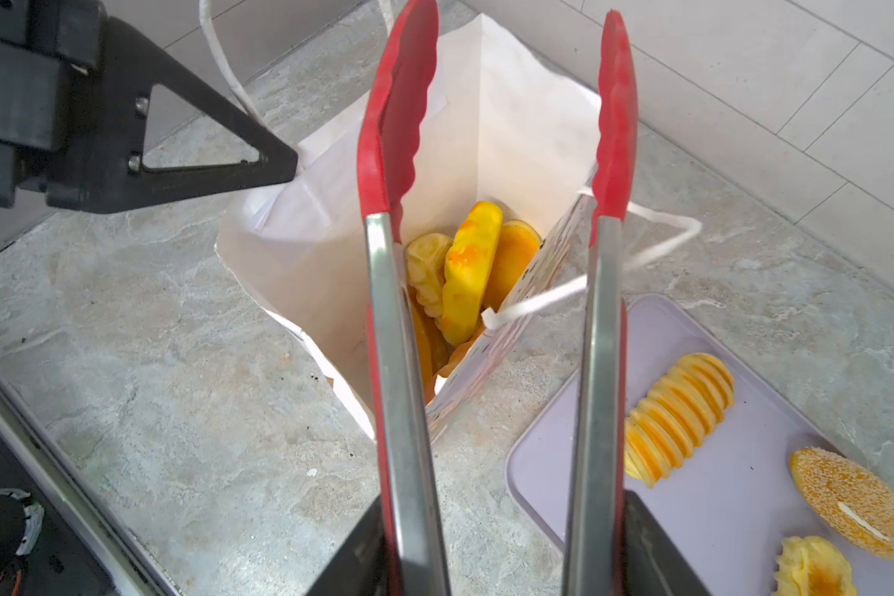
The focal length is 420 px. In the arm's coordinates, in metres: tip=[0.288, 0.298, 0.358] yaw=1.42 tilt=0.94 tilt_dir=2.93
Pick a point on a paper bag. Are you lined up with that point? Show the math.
Paper bag: at (511, 123)
Where the gripper would land if lowered vertically: (474, 507)
Offset right in the picture ≈ 0.019 m
Offset up in the picture ≈ 0.236 m
Picture right, in the arm's axes = (cos(yaw), sin(yaw)) = (cos(1.42), sin(1.42)) = (0.150, 0.989)
Picture up, in the arm's axes = (-sin(yaw), cos(yaw)) = (-0.989, 0.150)
Move = offset right × picture right + offset up × picture up = 0.019 × (0.150, 0.989) + 0.236 × (-0.989, 0.150) = (-0.231, 0.054) m
Target = tip + move = (0.288, 0.298) + (-0.231, 0.054) = (0.057, 0.352) m
Distance to move = √((-0.231)² + 0.054²) = 0.237 m
Lined up (within 0.02 m)? 0.237 ≥ 0.02, so no
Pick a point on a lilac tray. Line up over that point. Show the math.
Lilac tray: at (721, 525)
Where the gripper would land if lowered vertically: (474, 507)
Offset right in the picture ≈ 0.242 m
Offset up in the picture ≈ -0.018 m
Picture right, in the arm's axes = (cos(yaw), sin(yaw)) = (cos(1.42), sin(1.42)) = (0.150, 0.989)
Picture up, in the arm's axes = (-sin(yaw), cos(yaw)) = (-0.989, 0.150)
Move = offset right × picture right + offset up × picture up = 0.242 × (0.150, 0.989) + (-0.018) × (-0.989, 0.150) = (0.054, 0.237) m
Target = tip + move = (0.288, 0.298) + (0.054, 0.237) = (0.342, 0.535) m
Distance to move = √(0.054² + 0.237²) = 0.243 m
Lined up to begin with (within 0.02 m)? 0.243 ≥ 0.02, so no
